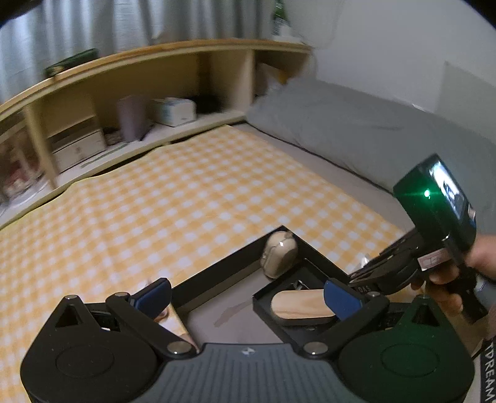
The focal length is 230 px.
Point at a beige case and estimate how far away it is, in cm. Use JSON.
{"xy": [279, 257], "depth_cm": 31.4}
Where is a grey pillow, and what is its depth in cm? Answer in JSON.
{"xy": [356, 124], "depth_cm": 57.2}
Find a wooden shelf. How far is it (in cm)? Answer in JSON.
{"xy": [155, 93], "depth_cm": 72.8}
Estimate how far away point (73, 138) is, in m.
0.511
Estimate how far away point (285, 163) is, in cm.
60.1
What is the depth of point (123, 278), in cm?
33.8
